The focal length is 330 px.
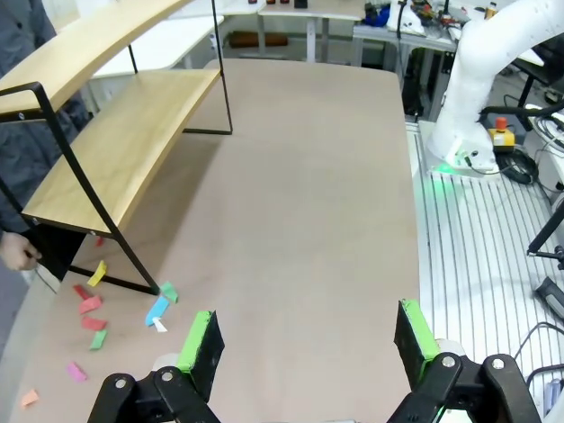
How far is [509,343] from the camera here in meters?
0.508

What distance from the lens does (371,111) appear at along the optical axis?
76.3 centimetres

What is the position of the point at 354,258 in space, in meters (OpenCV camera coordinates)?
(0.114, 0.074, 0.502)

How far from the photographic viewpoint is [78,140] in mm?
476

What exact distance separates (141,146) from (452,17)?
2256mm

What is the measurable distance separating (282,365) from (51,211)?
379 millimetres

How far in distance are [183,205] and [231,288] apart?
19.7 centimetres

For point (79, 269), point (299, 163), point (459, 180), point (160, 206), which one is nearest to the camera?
point (79, 269)

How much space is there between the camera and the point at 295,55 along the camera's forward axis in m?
2.727

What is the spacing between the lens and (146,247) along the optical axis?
0.529m

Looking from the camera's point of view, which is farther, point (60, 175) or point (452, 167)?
point (452, 167)

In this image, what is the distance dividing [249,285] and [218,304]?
0.181 feet

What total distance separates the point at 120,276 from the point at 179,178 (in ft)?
0.767

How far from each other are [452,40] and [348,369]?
6.302 feet

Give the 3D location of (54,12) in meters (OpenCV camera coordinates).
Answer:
(-1.836, -1.609, 1.802)

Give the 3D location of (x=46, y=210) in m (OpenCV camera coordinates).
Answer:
(-0.333, -0.003, 0.378)

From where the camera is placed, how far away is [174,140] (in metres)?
0.467

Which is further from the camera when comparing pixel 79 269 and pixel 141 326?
pixel 79 269

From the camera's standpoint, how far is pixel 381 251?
0.508 meters

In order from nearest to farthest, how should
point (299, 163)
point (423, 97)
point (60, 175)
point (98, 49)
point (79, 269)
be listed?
point (98, 49) → point (60, 175) → point (79, 269) → point (299, 163) → point (423, 97)

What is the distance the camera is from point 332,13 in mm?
1625

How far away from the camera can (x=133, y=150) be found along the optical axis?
0.443 meters

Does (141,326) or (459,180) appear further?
(459,180)
